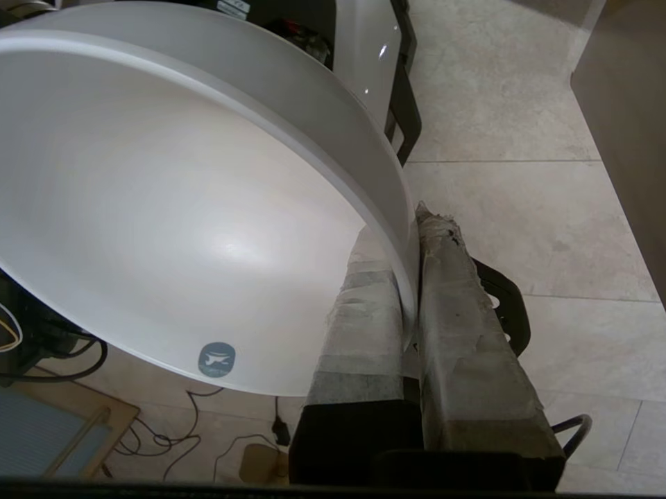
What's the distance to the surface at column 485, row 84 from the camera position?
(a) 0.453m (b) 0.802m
b
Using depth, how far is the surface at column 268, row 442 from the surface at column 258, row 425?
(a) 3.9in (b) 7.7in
a
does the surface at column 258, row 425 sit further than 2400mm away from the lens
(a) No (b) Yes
a
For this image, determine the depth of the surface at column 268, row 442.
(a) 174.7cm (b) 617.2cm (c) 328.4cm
a
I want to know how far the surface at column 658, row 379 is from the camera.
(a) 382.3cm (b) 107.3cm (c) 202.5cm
b
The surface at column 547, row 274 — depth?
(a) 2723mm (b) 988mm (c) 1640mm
b
